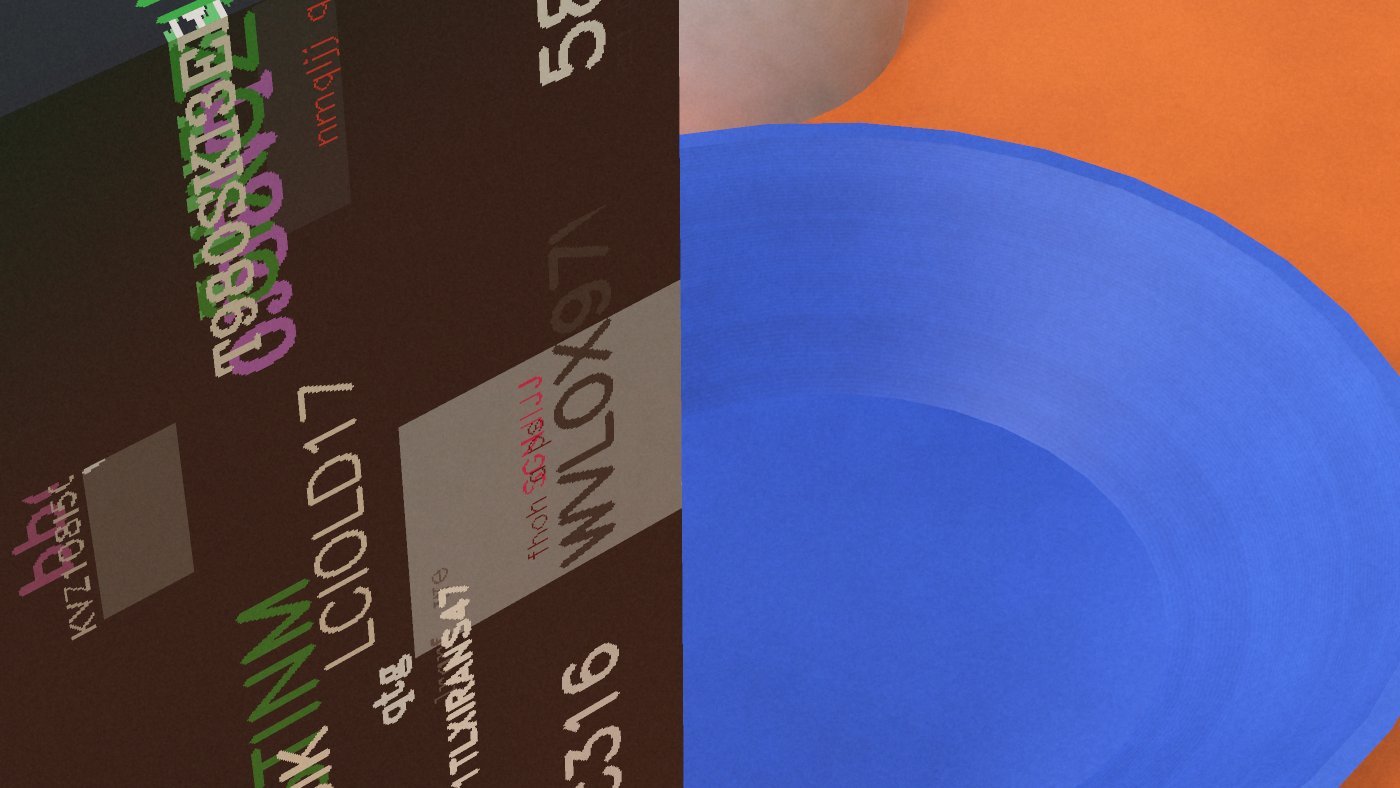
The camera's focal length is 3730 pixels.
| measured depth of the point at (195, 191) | 23.4 centimetres |
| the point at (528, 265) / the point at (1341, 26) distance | 31.9 centimetres |
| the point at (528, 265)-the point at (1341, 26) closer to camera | the point at (528, 265) |
